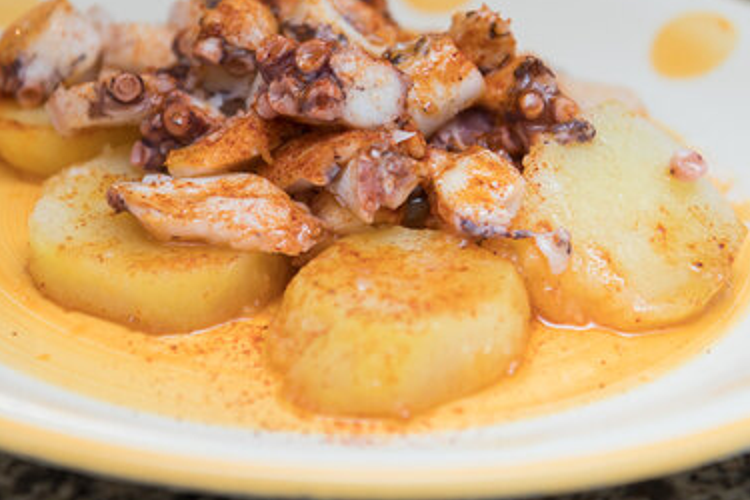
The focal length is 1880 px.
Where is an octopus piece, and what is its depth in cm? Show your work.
Position in the image: (219, 213)
Opposite edges: (109, 195), (323, 229)
Apparent size = √((323 - 109)² + (229 - 195)²) = 217 px
Real size ≈ 4.5 cm
Depth = focal length · real size / apparent size = 1880 · 4.5 / 217 = 39.0 cm
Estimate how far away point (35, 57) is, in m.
0.44
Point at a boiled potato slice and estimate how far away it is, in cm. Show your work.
Position in the image: (397, 325)
Opposite edges: (267, 349), (527, 299)
Apparent size = √((527 - 267)² + (349 - 299)²) = 265 px
Real size ≈ 5.2 cm
Depth = focal length · real size / apparent size = 1880 · 5.2 / 265 = 36.9 cm
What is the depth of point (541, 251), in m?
0.39
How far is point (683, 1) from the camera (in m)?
0.51
